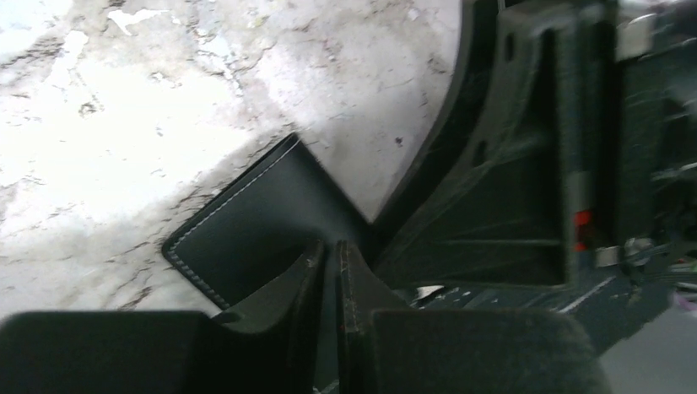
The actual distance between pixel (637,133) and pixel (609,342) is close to twenty-six centimetres.
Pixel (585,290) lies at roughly twenty-seven centimetres from the camera.
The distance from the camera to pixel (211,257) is sixteen centimetres.
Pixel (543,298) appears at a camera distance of twenty-five centimetres.
